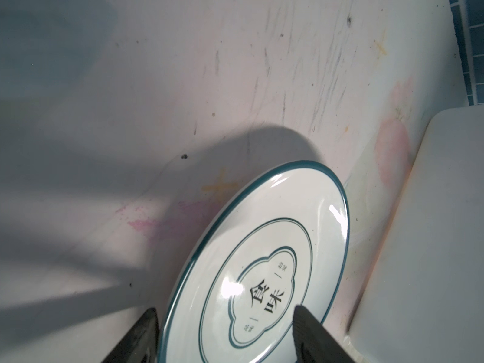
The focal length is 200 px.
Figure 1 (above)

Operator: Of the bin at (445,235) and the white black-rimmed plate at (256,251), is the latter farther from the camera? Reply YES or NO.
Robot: NO
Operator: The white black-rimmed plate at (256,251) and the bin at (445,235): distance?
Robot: Approximately 292mm.
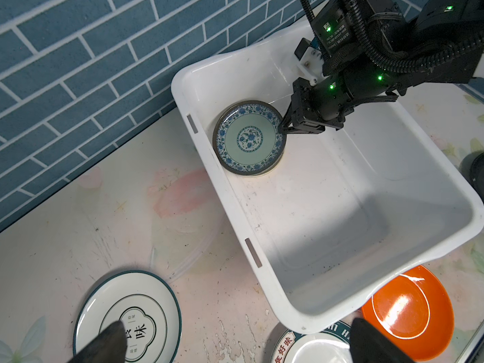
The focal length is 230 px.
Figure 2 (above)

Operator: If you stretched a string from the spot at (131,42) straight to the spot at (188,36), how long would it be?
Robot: I get 119mm.
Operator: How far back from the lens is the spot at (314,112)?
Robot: 365mm from the camera.
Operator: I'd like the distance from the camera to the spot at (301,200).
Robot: Roughly 465mm from the viewpoint.
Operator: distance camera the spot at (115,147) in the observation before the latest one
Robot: Roughly 77mm.
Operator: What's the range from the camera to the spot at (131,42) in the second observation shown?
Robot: It's roughly 405mm from the lens.
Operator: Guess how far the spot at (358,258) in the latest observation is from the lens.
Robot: 416mm.
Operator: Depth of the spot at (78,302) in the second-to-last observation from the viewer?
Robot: Maybe 76mm.
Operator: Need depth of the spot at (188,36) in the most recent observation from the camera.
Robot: Estimated at 475mm.
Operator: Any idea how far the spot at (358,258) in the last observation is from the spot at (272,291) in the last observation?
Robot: The distance is about 229mm.
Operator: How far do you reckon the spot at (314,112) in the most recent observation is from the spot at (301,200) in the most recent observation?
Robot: About 169mm, straight-line.
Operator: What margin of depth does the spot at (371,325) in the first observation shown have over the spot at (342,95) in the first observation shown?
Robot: About 122mm further away.
